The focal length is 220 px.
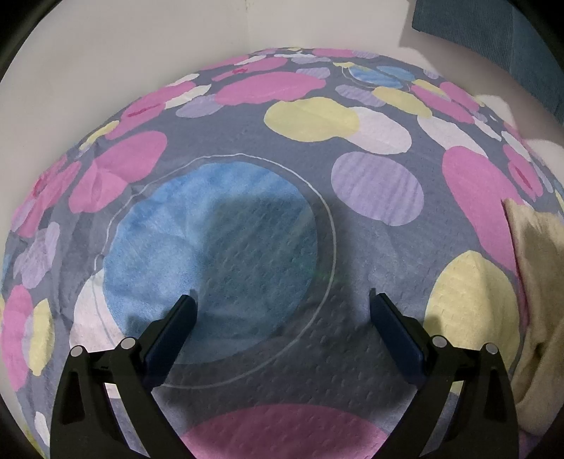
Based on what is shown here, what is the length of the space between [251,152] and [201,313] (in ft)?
0.424

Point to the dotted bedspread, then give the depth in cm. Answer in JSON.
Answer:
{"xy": [282, 148], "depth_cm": 17.1}

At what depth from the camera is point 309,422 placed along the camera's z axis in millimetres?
66

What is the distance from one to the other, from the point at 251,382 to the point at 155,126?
303 mm

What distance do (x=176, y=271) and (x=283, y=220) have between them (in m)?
0.070

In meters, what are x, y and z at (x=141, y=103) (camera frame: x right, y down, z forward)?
(-0.299, -0.271, 0.331)

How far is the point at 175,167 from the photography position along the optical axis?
16.8cm

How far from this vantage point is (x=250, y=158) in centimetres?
16.6

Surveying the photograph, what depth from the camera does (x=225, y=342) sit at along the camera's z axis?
9.0 centimetres

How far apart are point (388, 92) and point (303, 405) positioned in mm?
391

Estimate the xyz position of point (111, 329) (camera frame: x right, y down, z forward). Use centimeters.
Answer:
(-10.2, 5.8, 8.8)

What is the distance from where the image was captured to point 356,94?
246 mm

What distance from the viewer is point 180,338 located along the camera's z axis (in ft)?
0.267

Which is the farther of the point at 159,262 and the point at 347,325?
the point at 159,262

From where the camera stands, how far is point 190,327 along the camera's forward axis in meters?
0.092

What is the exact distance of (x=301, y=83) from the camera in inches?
10.66

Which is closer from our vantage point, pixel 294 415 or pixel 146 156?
pixel 294 415

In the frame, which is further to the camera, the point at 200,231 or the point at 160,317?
the point at 200,231
